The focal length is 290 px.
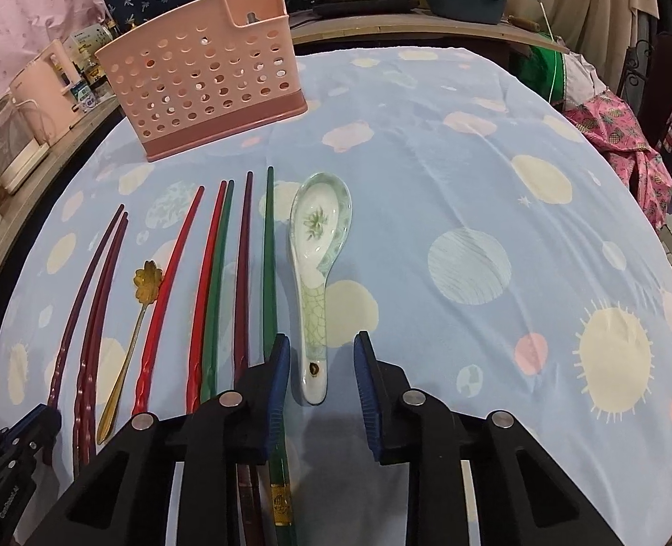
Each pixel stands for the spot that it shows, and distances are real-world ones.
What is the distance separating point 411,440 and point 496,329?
0.270 feet

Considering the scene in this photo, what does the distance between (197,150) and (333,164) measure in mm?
150

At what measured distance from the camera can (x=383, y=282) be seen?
14.7 cm

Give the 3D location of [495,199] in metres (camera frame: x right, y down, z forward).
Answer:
(0.103, -0.047, 0.167)

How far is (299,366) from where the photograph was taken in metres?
0.129

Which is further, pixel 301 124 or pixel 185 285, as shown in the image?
pixel 301 124

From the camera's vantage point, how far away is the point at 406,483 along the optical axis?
0.311 ft

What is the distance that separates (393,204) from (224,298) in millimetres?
113

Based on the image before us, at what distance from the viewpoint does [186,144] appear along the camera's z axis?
0.257 meters

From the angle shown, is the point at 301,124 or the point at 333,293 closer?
the point at 333,293

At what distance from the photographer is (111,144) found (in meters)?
0.326

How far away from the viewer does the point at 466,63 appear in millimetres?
327

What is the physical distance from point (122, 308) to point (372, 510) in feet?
0.620

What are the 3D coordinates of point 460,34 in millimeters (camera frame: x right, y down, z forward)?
(277, -511, 438)

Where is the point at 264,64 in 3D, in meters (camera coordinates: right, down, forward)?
(-0.063, -0.192, 0.216)

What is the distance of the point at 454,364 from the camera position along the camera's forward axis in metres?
0.119

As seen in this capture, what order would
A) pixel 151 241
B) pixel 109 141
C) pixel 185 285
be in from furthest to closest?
1. pixel 109 141
2. pixel 151 241
3. pixel 185 285

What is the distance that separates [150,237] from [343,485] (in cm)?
20.7

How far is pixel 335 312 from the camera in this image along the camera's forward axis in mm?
142

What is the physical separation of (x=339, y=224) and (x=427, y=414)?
118mm

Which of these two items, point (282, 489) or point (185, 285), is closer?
point (282, 489)

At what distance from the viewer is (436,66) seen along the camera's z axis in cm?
31.8

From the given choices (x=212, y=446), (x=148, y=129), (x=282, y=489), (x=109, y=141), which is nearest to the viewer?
(x=212, y=446)
